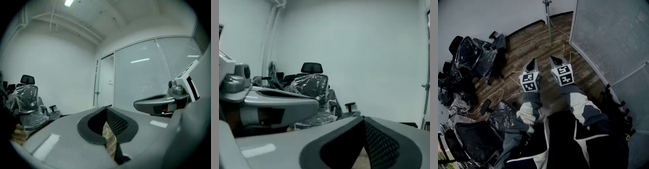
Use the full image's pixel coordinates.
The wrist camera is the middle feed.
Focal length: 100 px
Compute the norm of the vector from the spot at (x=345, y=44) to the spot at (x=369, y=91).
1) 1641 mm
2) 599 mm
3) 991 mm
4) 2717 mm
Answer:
3)
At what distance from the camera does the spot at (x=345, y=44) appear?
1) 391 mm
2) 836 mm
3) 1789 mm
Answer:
3)
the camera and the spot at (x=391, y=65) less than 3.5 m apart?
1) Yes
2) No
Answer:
1)
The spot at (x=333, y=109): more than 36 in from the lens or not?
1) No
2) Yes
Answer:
2)
